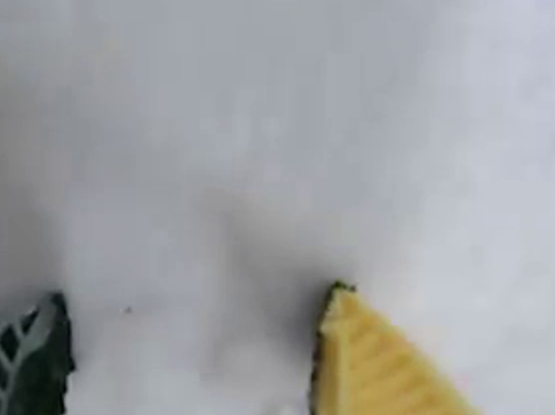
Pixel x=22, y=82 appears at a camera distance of 12 centimetres.
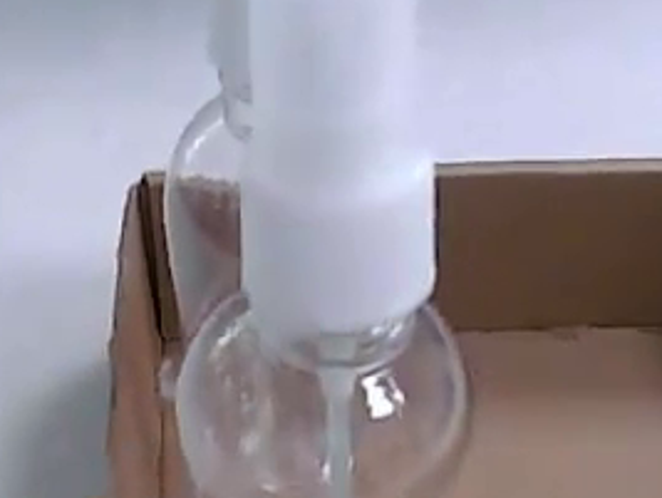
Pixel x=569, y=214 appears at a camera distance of 26 centimetres.
